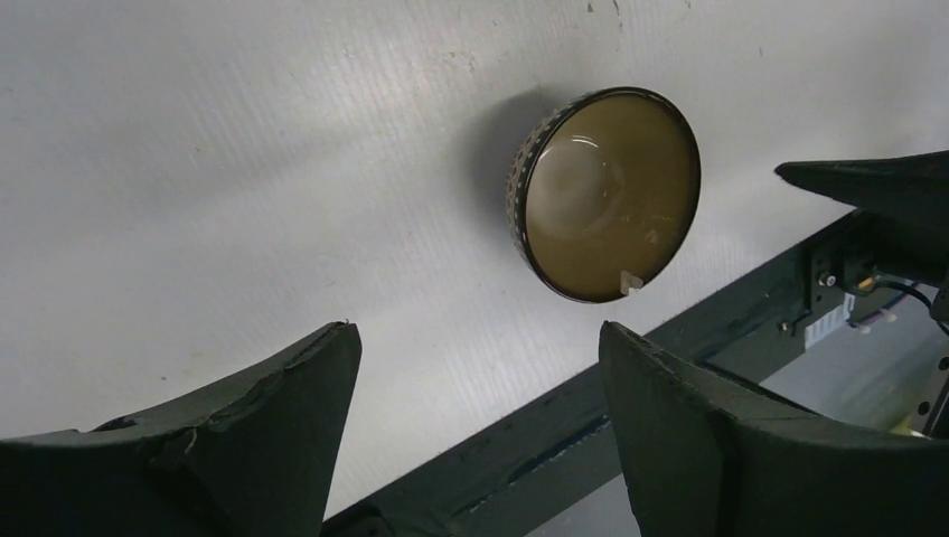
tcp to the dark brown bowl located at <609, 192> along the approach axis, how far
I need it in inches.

~5.8 inches

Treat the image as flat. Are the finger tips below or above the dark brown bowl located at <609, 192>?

Below

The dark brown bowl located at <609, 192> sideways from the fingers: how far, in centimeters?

Right 7.8 centimeters

